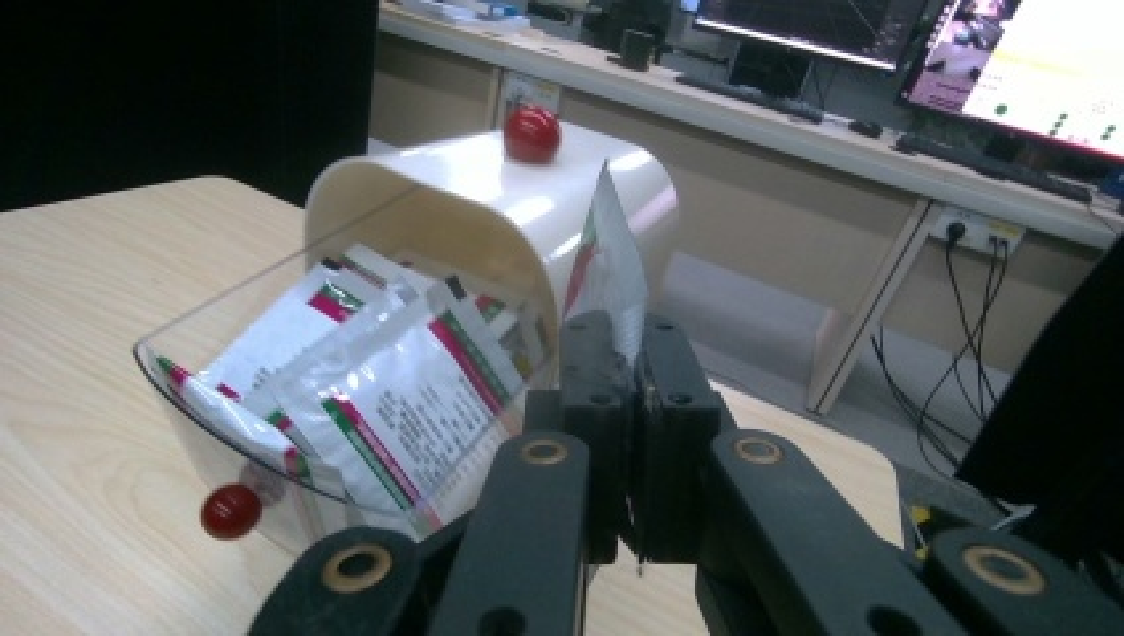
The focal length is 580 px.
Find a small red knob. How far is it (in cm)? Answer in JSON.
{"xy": [231, 507], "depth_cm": 17.6}
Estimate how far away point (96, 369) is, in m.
0.38
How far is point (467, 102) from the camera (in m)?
1.68
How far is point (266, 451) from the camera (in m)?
0.16
